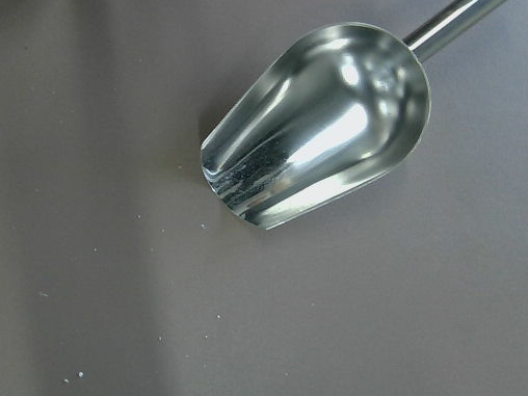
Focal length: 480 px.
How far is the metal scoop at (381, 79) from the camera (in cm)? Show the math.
True size: about 8.3 cm
Edges: (354, 23), (415, 146)
Apparent size = sqrt((415 - 354)^2 + (146 - 23)^2) = 137 px
Distance = focal length * true size / apparent size = 480 * 8.3 / 137 = 29.1 cm
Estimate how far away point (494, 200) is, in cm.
33.1
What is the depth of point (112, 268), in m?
0.33
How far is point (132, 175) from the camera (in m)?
0.33
